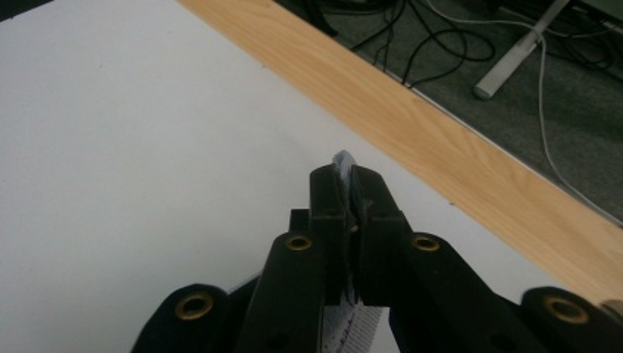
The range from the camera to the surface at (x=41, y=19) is 29 centimetres.
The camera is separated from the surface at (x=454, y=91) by 123 centimetres.
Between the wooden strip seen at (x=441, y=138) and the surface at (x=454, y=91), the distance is 106 centimetres.
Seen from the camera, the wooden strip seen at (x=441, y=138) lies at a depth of 30 centimetres.
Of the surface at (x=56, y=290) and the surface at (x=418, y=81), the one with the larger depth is the surface at (x=418, y=81).
